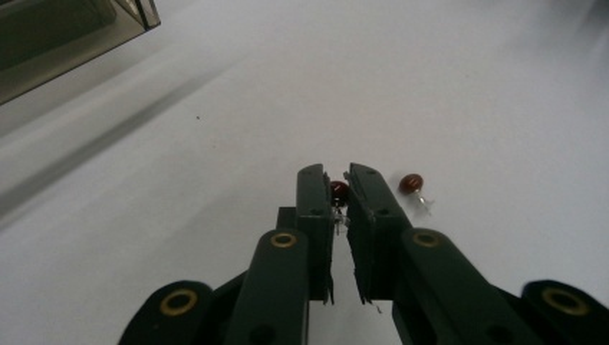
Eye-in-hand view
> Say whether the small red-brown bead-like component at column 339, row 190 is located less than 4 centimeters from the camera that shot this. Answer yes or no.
no
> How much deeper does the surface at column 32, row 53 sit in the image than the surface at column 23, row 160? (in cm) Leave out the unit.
2.4
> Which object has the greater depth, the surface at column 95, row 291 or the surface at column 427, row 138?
surface at column 427, row 138
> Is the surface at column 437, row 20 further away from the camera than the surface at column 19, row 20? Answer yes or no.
yes
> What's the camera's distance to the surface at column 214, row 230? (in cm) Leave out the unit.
13.4
